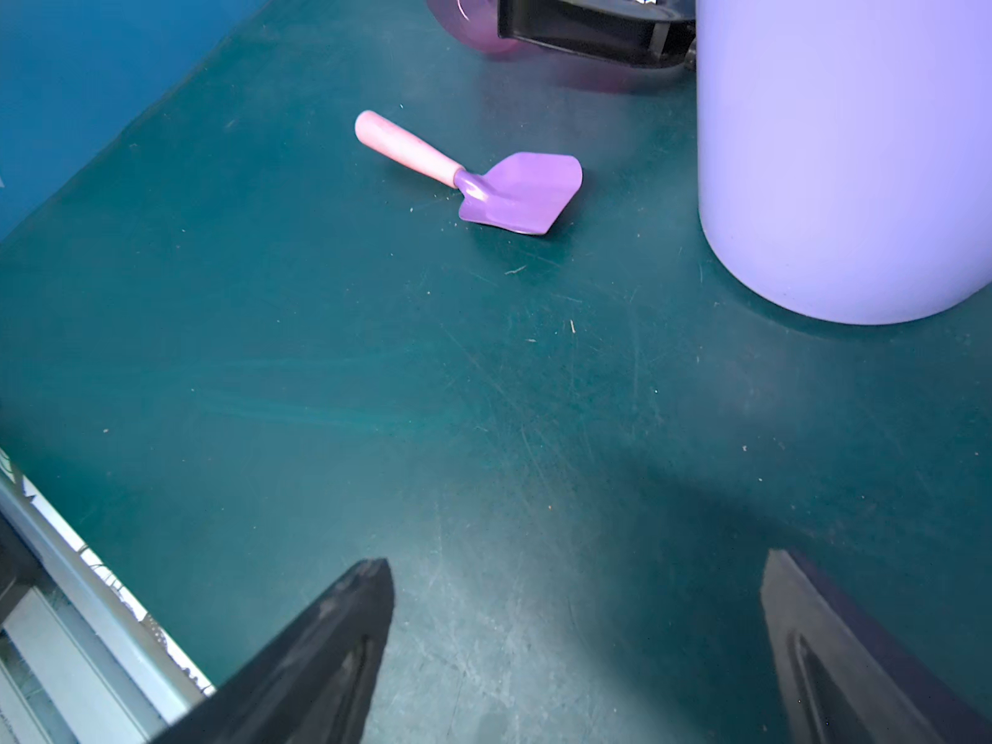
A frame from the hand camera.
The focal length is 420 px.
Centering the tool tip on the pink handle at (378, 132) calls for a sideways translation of 5.9in left.
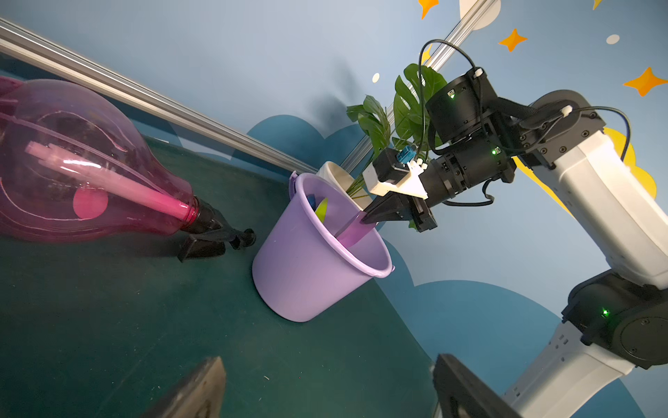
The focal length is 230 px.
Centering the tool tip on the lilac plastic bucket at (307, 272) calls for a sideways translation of 1.2in left.
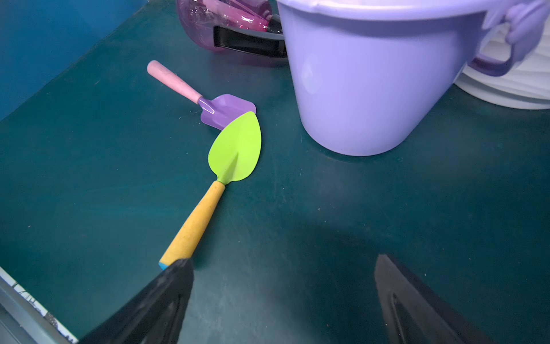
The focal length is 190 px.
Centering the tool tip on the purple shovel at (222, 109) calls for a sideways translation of 3.9in left.
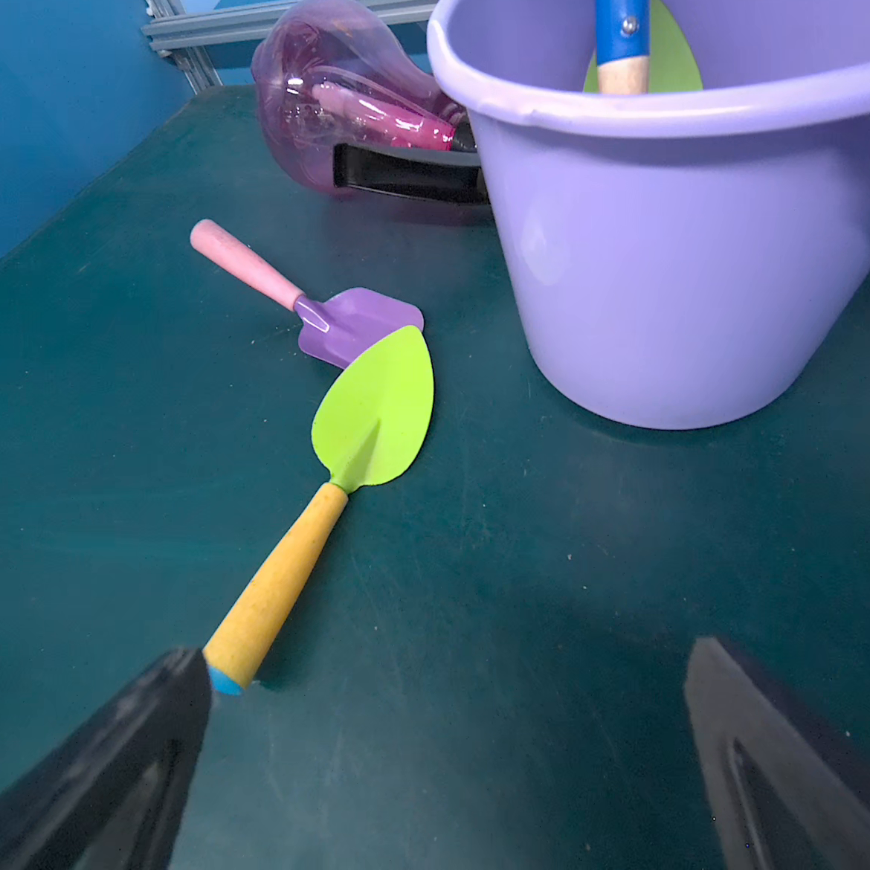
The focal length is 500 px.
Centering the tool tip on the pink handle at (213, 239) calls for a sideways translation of 6.7in left.
